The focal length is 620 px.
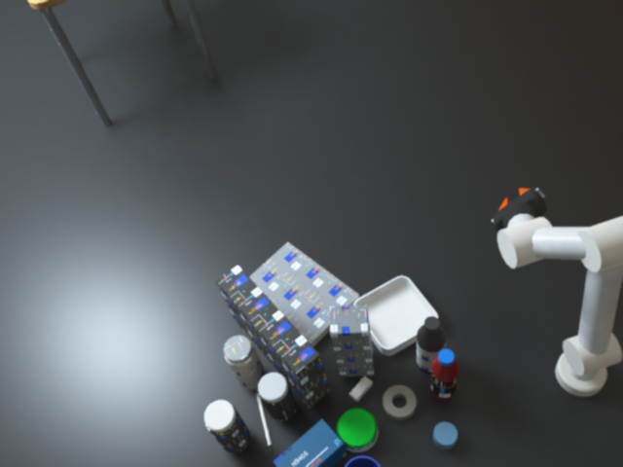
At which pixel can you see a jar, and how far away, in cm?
[277, 396], 124.5 cm

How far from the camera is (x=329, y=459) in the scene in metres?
1.224

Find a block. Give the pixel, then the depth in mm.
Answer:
[360,388], 1341 mm

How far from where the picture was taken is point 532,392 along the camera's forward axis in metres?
1.302

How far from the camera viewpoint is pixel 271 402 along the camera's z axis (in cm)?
125.2

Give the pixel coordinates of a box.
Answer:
(274, 336)

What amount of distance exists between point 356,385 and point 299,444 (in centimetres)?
18.9

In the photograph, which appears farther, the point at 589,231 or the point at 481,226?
the point at 481,226

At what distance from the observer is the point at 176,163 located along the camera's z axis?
185.0 cm

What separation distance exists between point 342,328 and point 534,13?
1.407 metres

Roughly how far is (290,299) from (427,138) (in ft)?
2.114

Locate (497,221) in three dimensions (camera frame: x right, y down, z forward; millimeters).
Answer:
(376, -25, 1245)

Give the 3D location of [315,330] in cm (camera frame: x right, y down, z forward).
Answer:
(1.0, 22.4, 142.8)

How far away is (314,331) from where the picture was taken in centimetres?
142.7

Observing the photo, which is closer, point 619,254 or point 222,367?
point 619,254

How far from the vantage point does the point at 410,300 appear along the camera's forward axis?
146.8 cm

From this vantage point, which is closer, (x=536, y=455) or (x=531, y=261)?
(x=531, y=261)

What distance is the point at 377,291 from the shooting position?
1.469 m

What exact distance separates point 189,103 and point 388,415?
47.43 inches

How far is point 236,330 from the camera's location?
4.878ft

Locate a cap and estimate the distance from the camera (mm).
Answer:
[445,435], 1246 mm
